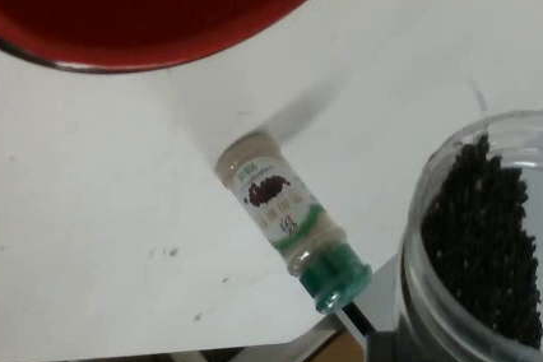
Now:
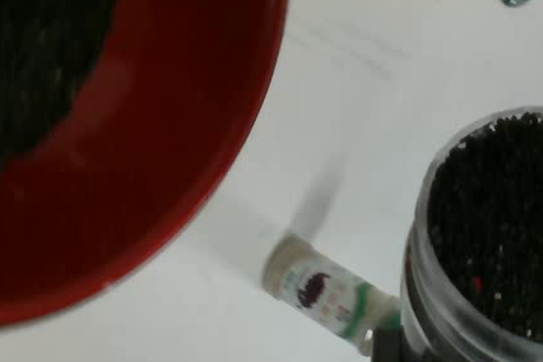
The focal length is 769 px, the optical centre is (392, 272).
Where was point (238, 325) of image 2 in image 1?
[176, 195]
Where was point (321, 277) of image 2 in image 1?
[281, 181]
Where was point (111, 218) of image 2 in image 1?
[154, 5]
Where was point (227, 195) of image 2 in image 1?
[231, 57]
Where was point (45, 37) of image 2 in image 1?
out of view
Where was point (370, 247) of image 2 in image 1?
[321, 181]
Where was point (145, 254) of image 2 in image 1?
[174, 57]
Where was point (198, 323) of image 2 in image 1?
[143, 172]
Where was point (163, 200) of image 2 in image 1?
[211, 14]
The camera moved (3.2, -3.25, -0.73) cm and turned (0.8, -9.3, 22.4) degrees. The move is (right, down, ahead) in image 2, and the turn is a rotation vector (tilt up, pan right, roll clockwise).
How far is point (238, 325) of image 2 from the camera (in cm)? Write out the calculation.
In image 1: (176, 195)
Lens distortion: small
Without the rotation = (176, 195) rotated by (-0.8, 9.3, -22.4) degrees = (293, 269)
Shift in y = 269 - 325 = -56 px
Pixels from centre = 269 - 272 = -3 px
Depth = (focal length × move down - pixels from centre × move ahead) / shift = (769 × (-3.25) - (-3) × (-0.73)) / (-56) = (-2499.25 - 2.19) / (-56) = -2501.44 / (-56) = 44.7 cm
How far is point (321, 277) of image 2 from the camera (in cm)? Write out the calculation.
In image 1: (281, 181)
Lens distortion: small
Without the rotation = (281, 181) rotated by (-0.8, 9.3, -22.4) degrees = (380, 217)
Shift in y = 217 - 277 = -60 px
Pixels from centre = 217 - 272 = -55 px
Depth = (focal length × move down - pixels from centre × move ahead) / shift = (769 × (-3.25) - (-55) × (-0.73)) / (-60) = (-2499.25 - 40.15) / (-60) = -2539.4 / (-60) = 42.3 cm
